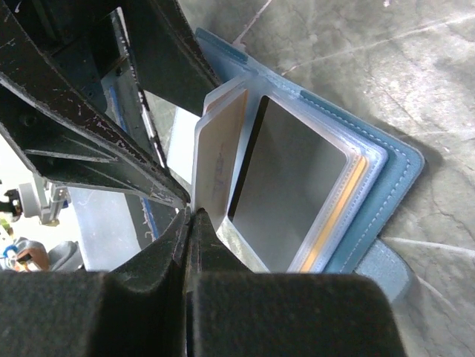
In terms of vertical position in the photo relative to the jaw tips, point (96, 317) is further down.
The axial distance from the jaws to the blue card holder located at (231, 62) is 75 millimeters.
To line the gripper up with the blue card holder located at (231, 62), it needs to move 19 millimeters to the right.
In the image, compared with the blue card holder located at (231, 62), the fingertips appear lower.
